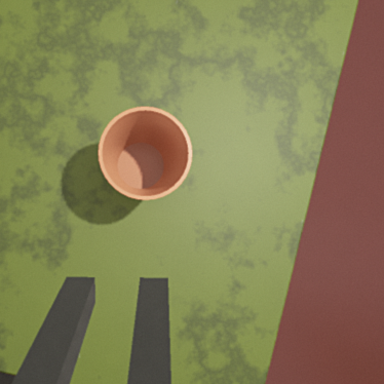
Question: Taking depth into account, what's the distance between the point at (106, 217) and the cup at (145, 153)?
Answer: 8.3 cm.

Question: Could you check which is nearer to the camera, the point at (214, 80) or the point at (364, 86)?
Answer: The point at (214, 80).

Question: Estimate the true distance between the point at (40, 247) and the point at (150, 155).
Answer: 15.7 cm.

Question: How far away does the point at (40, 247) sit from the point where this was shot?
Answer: 47.6 cm.

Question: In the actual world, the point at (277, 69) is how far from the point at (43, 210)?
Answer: 31.5 cm.

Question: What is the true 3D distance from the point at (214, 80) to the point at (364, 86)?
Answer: 86.8 cm.

